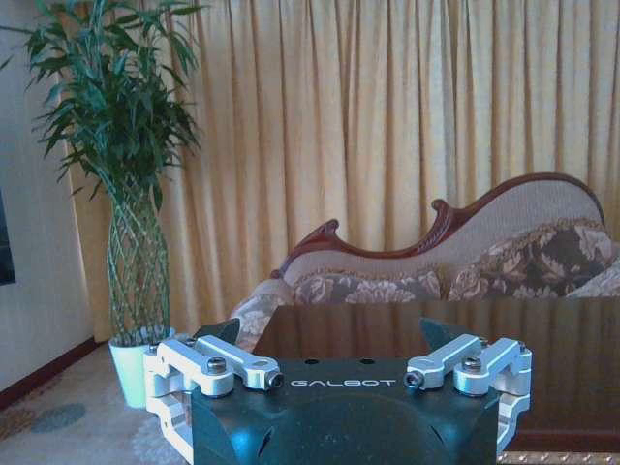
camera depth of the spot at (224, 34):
243.1 centimeters.
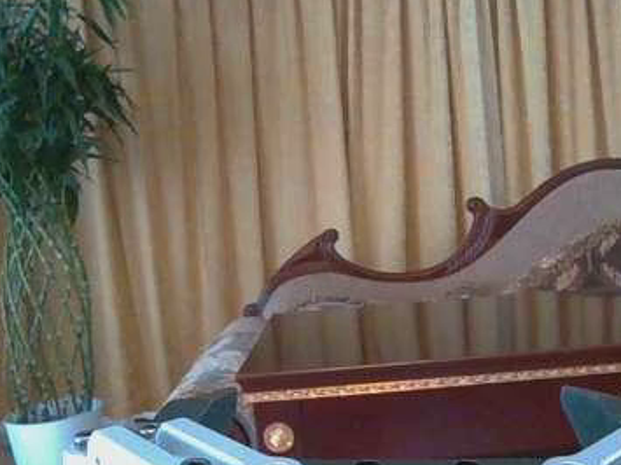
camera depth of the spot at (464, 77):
303.0 centimeters.
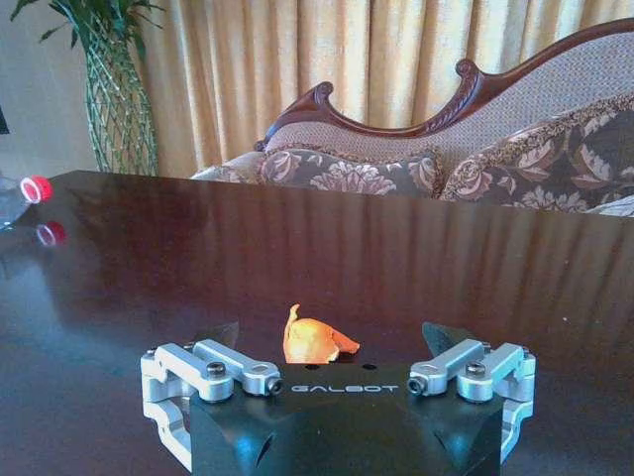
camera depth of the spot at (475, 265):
33.7 centimeters.
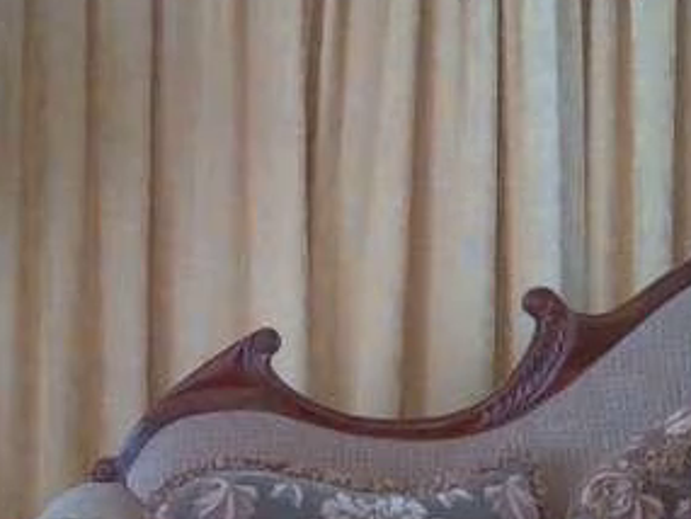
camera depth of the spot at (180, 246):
242.9 centimeters.
